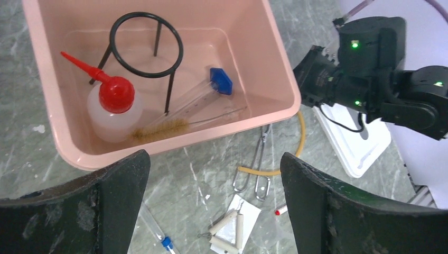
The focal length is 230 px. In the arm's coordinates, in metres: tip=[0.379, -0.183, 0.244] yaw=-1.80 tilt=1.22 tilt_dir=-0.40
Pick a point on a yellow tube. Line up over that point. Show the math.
Yellow tube: at (244, 169)
Going straight down, the gripper lands at: (154, 178)
Error right in the picture ~ 0.160 m
Error up in the picture ~ 0.023 m
Picture right, in the arm's axes = (cos(yaw), sin(yaw)) = (cos(-1.80), sin(-1.80)) = (-0.227, -0.974)
Picture up, in the arm's axes = (-sin(yaw), cos(yaw)) = (0.974, -0.227)
Move = error right * picture right + error up * picture up = 0.160 * (-0.227, -0.974) + 0.023 * (0.974, -0.227) = (-0.014, -0.161) m
Target = tip + move = (0.379, -0.183) + (-0.014, -0.161) = (0.365, -0.344) m
Distance to move = sqrt((-0.014)**2 + (-0.161)**2) = 0.162 m
Lined up already (within 0.02 m)? 0.162 >= 0.02, so no
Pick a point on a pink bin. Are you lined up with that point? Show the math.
Pink bin: at (227, 31)
Going straight down, the gripper lands at: (154, 178)
Error right in the picture ~ 0.093 m
Error up in the picture ~ 0.259 m
Picture right, in the arm's axes = (cos(yaw), sin(yaw)) = (cos(-1.80), sin(-1.80)) = (-0.227, -0.974)
Picture up, in the arm's axes = (-sin(yaw), cos(yaw)) = (0.974, -0.227)
Move = error right * picture right + error up * picture up = 0.093 * (-0.227, -0.974) + 0.259 * (0.974, -0.227) = (0.231, -0.149) m
Target = tip + move = (0.379, -0.183) + (0.231, -0.149) = (0.610, -0.332) m
Distance to move = sqrt(0.231**2 + (-0.149)**2) = 0.275 m
Lined up (within 0.02 m)? 0.275 >= 0.02, so no
